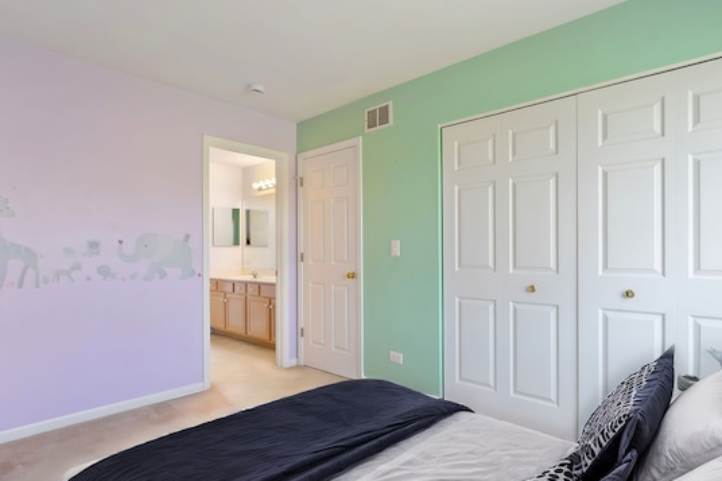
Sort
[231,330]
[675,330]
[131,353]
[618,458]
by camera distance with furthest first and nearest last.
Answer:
[231,330]
[131,353]
[675,330]
[618,458]

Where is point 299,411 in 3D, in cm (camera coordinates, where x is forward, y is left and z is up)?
(156, 23, -66)

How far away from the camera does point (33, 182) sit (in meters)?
2.81

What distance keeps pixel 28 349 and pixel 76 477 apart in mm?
2081

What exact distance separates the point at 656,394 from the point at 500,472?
20.0 inches

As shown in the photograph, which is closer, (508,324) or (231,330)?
(508,324)

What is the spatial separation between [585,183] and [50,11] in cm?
323

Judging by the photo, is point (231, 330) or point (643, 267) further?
point (231, 330)

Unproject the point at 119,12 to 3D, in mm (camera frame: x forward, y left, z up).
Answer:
(2457, 1376, 1296)

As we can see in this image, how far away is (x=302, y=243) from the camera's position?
4.28 meters

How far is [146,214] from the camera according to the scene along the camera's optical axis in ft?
10.8

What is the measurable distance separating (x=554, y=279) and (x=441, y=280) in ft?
2.76

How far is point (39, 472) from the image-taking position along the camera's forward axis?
7.41 feet

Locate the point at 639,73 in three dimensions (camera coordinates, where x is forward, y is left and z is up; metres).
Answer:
(2.19, -1.52, 0.91)

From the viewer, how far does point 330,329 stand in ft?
13.1

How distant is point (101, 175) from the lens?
3095mm

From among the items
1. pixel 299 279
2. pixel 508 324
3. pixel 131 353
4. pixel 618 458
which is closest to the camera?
pixel 618 458

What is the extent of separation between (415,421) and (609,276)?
60.8 inches

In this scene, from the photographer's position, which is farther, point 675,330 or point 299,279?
point 299,279

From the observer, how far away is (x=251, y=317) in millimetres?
5027

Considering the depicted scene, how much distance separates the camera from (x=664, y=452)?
0.97 m

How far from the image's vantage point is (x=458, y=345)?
2.97 meters

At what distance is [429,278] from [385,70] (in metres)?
1.62
